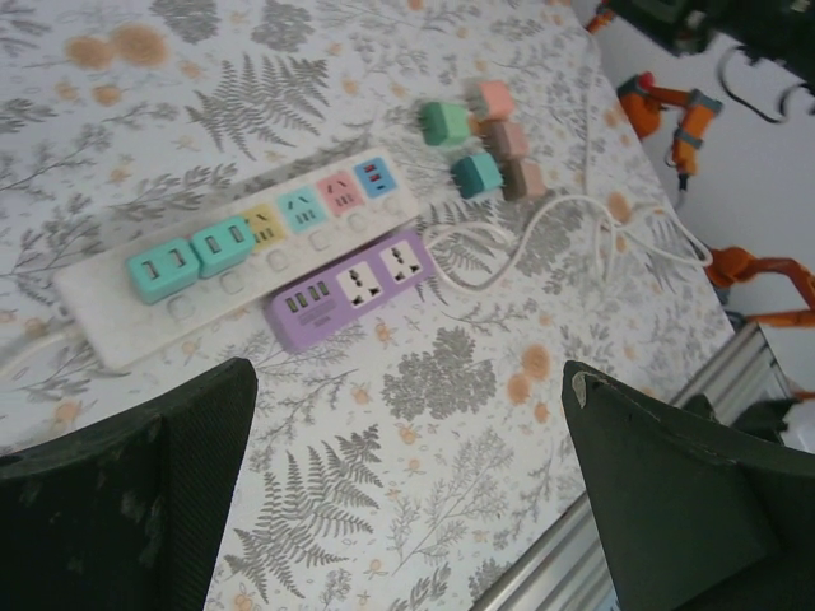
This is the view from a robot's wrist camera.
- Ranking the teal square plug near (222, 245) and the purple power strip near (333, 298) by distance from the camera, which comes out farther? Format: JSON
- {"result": "purple power strip"}
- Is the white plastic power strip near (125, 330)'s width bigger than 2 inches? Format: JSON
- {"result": true}
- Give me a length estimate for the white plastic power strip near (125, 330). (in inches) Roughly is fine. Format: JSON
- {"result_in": 12}
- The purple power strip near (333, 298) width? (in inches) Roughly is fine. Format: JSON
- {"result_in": 2}
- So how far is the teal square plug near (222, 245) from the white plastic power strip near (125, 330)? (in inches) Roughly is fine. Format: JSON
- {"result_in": 4}
